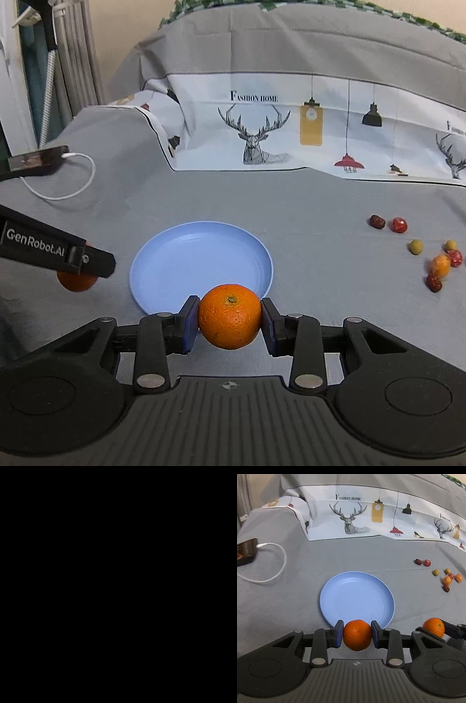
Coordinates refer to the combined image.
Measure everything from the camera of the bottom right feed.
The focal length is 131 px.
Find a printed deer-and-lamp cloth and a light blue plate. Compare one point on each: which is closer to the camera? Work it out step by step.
Printed deer-and-lamp cloth: pixel (379, 518), depth: about 60.5 cm
Light blue plate: pixel (356, 597), depth: about 36.4 cm
Depths: 36.4 < 60.5
Closer: light blue plate
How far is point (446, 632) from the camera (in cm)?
16.1
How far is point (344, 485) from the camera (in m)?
0.47
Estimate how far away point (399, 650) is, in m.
0.07
